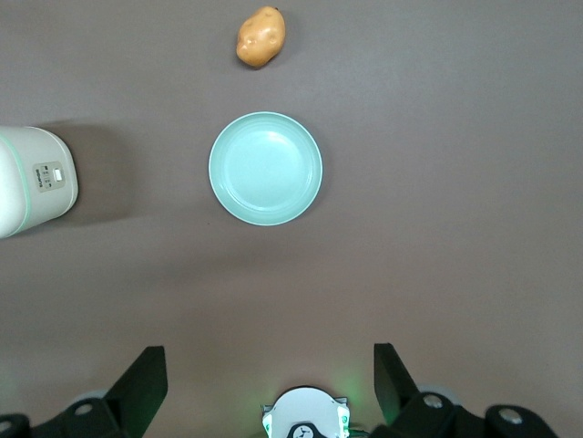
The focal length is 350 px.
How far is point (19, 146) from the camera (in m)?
0.496
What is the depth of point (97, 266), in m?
0.681
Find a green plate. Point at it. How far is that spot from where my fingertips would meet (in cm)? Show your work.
Where the fingertips would meet: pixel (273, 340), depth ≈ 15.5 cm
Green plate: pixel (266, 160), depth ≈ 62.2 cm
Ahead = object depth - fingertip depth = 62.2 - 15.5 = 46.7 cm
Right of the fingertips ≈ -4.2 cm
Down from the fingertips ≈ -15.8 cm
Distance = sqrt(ahead^2 + right^2 + down^2) = sqrt(46.7^2 + (-4.2)^2 + (-15.8)^2) = 49.5 cm
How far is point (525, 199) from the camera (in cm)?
65.5
